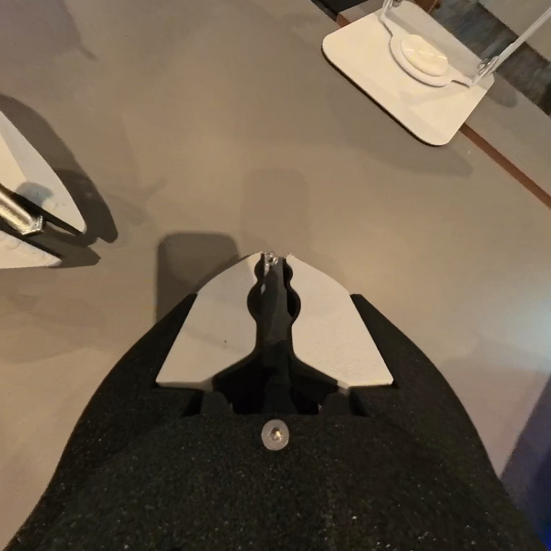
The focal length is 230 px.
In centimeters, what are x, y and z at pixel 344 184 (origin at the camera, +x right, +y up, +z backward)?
(5.7, 7.5, -19.1)

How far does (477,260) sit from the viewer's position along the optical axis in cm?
20.1

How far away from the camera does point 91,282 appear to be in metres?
0.124

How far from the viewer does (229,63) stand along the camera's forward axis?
0.202 meters

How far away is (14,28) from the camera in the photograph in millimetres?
160

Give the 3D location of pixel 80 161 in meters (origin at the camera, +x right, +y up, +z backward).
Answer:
(-0.121, 0.070, -0.143)

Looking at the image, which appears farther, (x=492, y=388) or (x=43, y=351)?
(x=492, y=388)

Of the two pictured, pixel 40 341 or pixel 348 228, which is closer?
pixel 40 341

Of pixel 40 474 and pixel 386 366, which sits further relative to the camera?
pixel 40 474

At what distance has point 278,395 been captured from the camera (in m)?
0.130

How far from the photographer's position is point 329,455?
45mm

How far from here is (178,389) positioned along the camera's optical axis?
0.201ft

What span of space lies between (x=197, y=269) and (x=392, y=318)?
136 mm

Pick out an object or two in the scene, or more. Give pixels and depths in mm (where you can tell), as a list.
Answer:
- tiny silver nut [269,257]
- flat white plate [408,98]: 246 mm
- clear plastic stand [447,44]

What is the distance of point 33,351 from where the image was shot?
0.360ft

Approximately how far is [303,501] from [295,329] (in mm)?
44

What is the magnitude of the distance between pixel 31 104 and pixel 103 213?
9.0 centimetres

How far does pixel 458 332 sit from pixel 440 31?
1.309 ft
